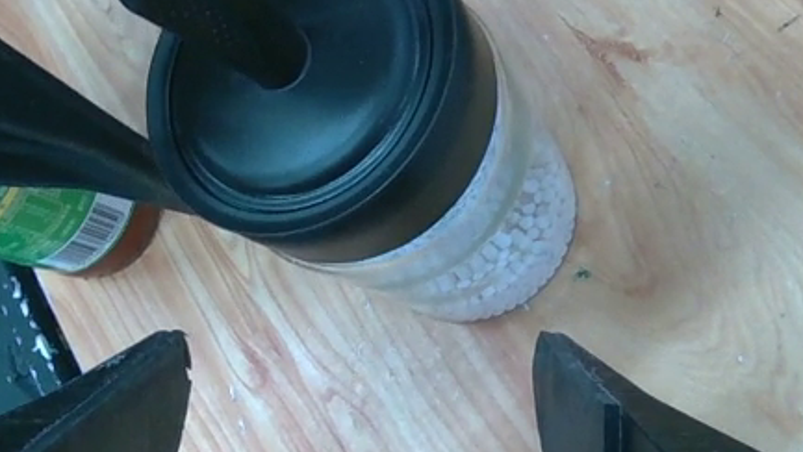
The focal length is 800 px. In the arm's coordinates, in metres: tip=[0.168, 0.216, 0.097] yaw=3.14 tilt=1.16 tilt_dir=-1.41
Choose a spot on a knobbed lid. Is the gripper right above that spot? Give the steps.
Knobbed lid: at (323, 65)
Going straight down, the gripper lands at: (474, 390)
Error right in the image ≈ 0.005 m (measured in the arm's xy plane; from this camera angle, the point appears left of the landing spot)
Error up in the image ≈ 0.044 m
Image right, in the arm's axes = (cos(yaw), sin(yaw)) = (cos(3.14), sin(3.14)) = (-1.000, 0.002)
Image up, in the arm's axes = (-sin(yaw), cos(yaw)) = (-0.002, -1.000)
Move = error right × image right + error up × image up = 0.005 × (-1.000, 0.002) + 0.044 × (-0.002, -1.000) = (-0.005, -0.044) m
Target = tip + move = (0.168, 0.216) + (-0.005, -0.044) = (0.163, 0.172) m
Distance to move = √((-0.005)² + (-0.044)²) = 0.044 m
Lined up (within 0.02 m)? 0.044 ≥ 0.02, so no
